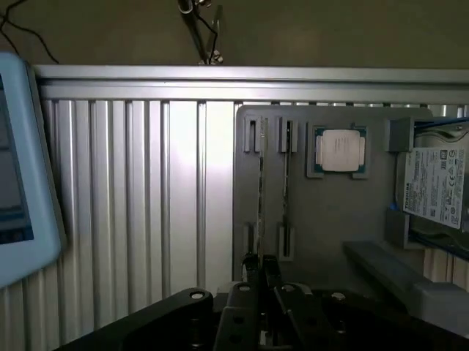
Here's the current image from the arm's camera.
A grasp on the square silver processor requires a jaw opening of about 49 mm.
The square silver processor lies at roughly 288 mm from the camera.
